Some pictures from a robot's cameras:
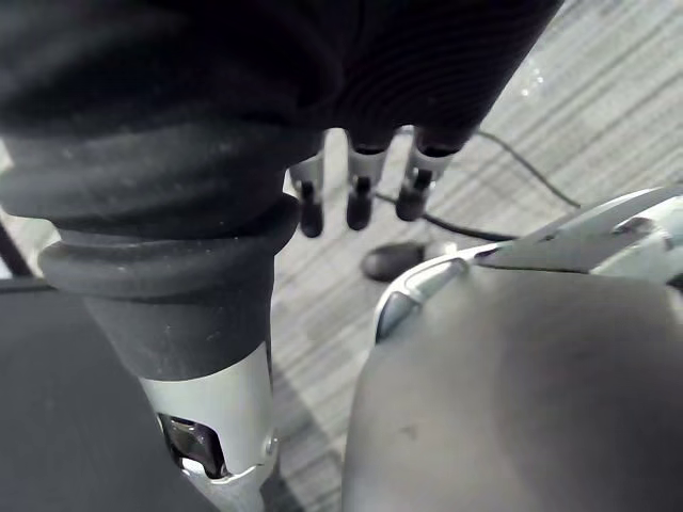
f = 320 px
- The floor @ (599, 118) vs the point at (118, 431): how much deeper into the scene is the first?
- 7.6 cm
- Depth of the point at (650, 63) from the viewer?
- 41.4 cm
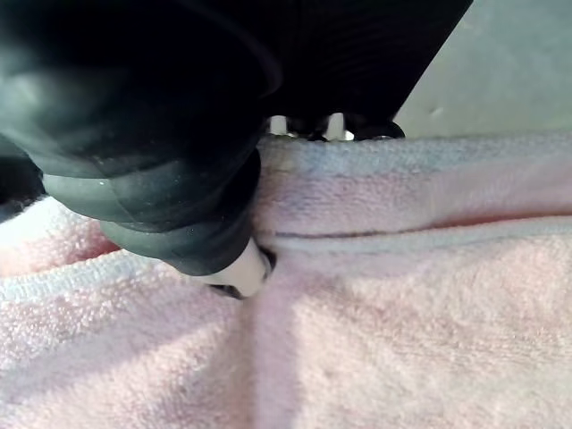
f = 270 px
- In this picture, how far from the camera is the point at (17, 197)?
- 10.8 cm
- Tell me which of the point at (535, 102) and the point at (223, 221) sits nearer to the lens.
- The point at (223, 221)
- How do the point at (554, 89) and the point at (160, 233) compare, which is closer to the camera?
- The point at (160, 233)
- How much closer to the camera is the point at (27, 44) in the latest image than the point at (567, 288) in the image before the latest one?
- 6.2 cm
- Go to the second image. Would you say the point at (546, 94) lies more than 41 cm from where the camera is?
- No
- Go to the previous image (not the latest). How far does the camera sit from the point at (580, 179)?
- 45.7 cm
